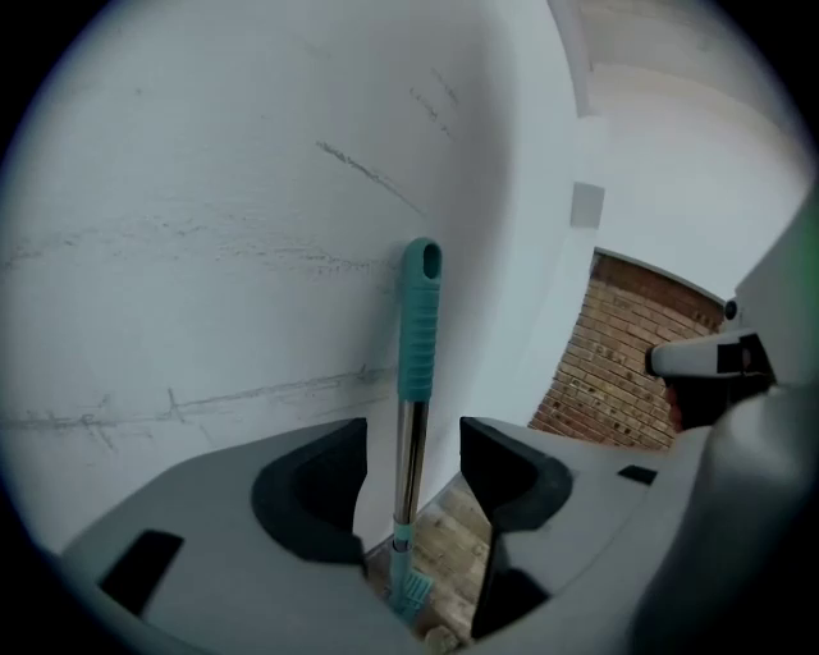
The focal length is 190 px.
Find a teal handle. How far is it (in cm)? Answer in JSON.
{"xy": [422, 256], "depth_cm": 11.1}
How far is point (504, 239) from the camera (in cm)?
20.9
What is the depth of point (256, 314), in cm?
6.6
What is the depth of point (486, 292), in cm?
22.2
